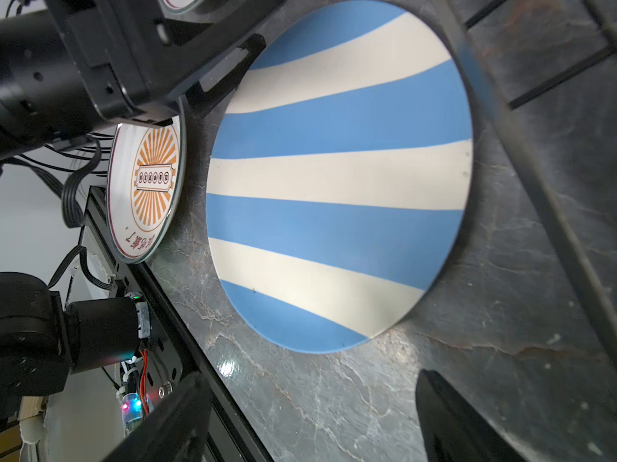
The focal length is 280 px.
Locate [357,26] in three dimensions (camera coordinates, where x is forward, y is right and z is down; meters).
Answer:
(0.159, 0.028, -0.111)

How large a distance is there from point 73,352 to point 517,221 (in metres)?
0.343

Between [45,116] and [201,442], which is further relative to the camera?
[45,116]

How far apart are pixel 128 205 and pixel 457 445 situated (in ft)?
1.347

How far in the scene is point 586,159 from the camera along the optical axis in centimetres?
10.2

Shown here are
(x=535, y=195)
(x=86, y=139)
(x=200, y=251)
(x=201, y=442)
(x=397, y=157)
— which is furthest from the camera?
(x=200, y=251)

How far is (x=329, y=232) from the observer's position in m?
0.163

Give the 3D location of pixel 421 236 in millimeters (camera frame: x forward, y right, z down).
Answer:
(130, 53, 2)

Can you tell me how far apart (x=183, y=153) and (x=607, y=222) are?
0.913 ft

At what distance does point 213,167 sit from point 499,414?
9.20 inches

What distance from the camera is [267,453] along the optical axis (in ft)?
0.638

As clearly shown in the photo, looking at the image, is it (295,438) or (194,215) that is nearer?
(295,438)

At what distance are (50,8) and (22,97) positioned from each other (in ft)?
0.160

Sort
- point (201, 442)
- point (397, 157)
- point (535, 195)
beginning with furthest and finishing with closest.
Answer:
1. point (397, 157)
2. point (535, 195)
3. point (201, 442)

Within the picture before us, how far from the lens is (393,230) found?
0.138 meters

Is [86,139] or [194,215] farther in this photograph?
[194,215]

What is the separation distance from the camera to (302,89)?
0.603 ft

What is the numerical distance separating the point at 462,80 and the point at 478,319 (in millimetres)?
102

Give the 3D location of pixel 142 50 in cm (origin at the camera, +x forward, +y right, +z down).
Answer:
(11.0, -6.6, -6.7)

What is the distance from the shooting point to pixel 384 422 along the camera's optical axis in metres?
0.143

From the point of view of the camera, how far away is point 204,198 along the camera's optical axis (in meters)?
0.267

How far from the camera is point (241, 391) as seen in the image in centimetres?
21.4

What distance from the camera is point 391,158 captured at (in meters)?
0.141
